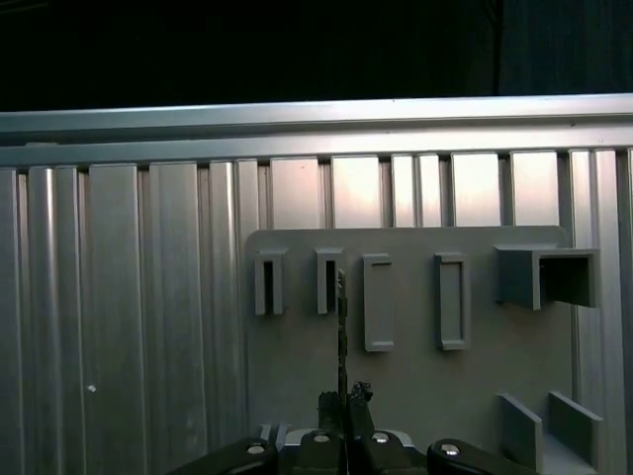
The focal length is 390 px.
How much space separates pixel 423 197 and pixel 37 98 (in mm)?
1238

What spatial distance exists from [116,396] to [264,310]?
120mm

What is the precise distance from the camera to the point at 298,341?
248 mm

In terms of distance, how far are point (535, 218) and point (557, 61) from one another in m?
1.10

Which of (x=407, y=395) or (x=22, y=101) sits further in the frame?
(x=22, y=101)

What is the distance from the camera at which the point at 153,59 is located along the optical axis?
1.08 m

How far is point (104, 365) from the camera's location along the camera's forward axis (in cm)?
25.1

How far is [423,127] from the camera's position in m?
0.26

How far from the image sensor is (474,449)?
104 millimetres

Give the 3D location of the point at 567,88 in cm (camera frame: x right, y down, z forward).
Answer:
(70.4, -43.0, 108.2)

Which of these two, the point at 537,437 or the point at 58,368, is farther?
the point at 58,368

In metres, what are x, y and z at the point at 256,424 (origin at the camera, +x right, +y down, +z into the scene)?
(-0.037, 0.115, 0.249)

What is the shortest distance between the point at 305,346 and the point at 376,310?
0.05 meters

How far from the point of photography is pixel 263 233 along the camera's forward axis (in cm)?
24.9

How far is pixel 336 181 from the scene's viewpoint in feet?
0.83

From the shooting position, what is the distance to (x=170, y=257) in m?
0.25

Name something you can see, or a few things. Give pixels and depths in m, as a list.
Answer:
- grey holder plate (415,387): 0.248 m

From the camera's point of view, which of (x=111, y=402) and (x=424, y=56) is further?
(x=424, y=56)
